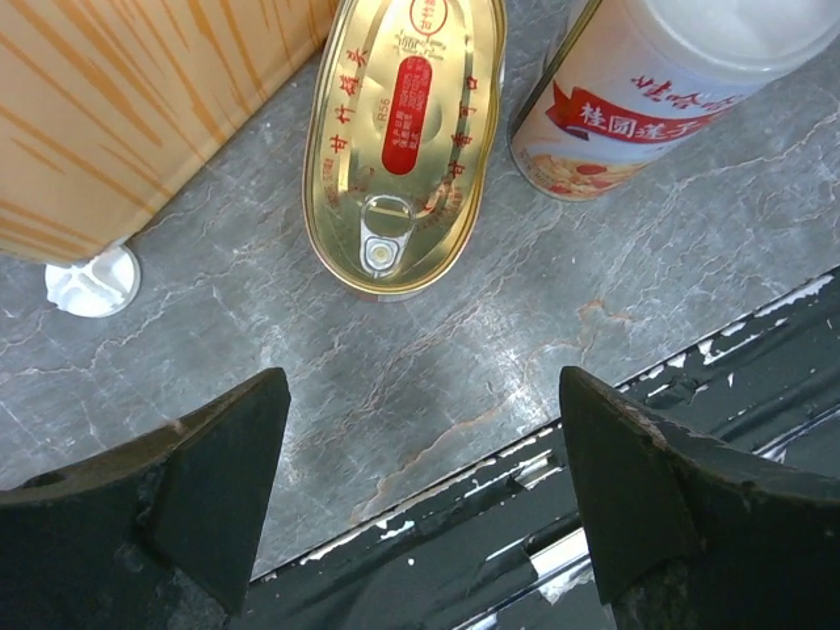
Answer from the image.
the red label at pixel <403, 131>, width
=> 0.5 in.
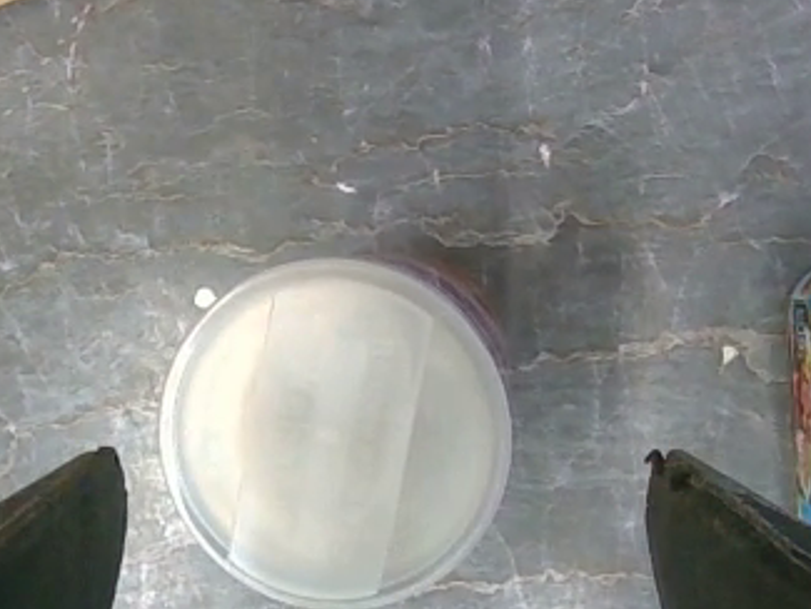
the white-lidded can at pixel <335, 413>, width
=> 2.5 in.
